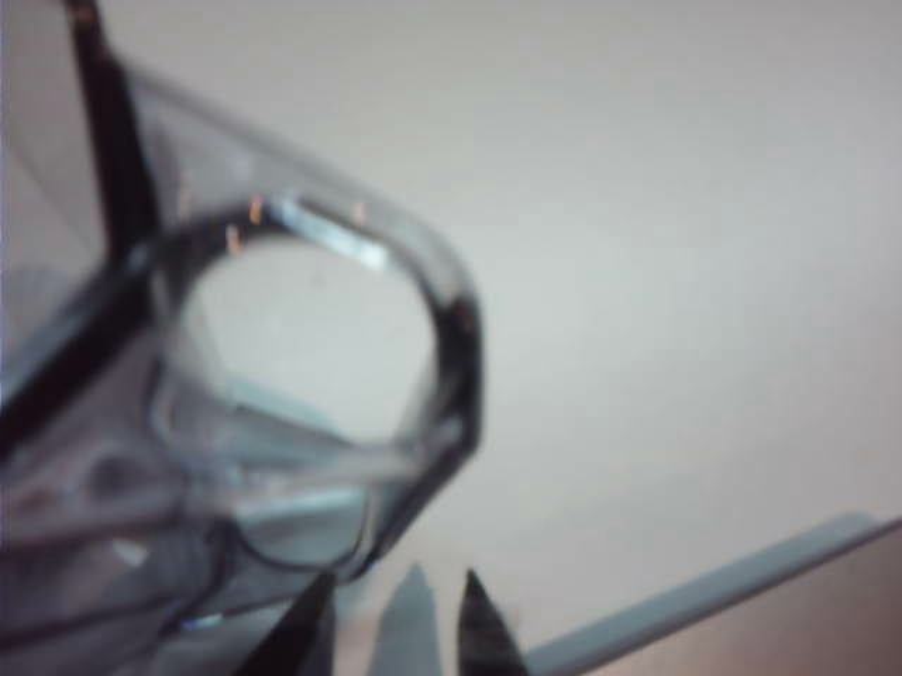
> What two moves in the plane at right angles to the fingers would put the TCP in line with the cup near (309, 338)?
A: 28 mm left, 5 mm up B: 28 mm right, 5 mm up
A
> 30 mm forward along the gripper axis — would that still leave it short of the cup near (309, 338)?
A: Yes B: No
A
